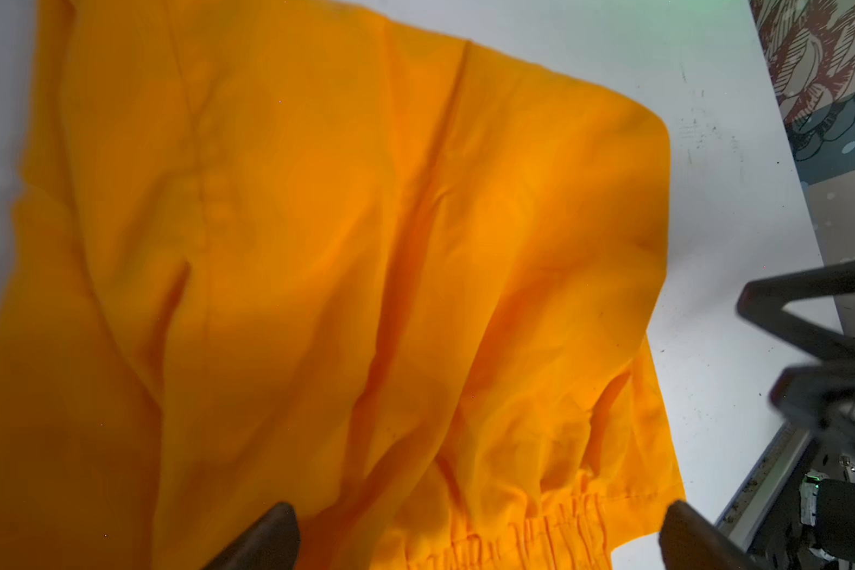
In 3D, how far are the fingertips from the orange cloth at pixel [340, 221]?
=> ~99 mm
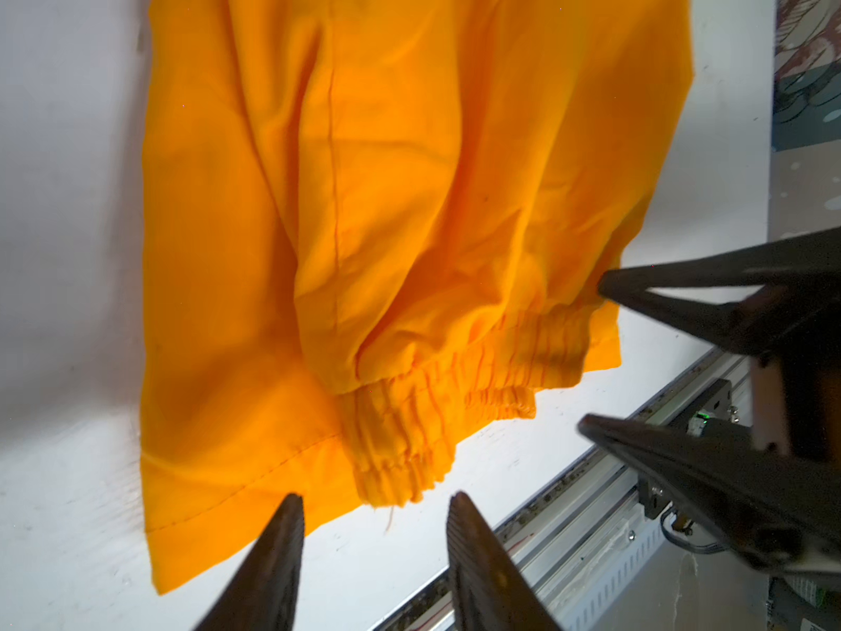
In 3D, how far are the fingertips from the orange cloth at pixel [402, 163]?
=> ~101 mm
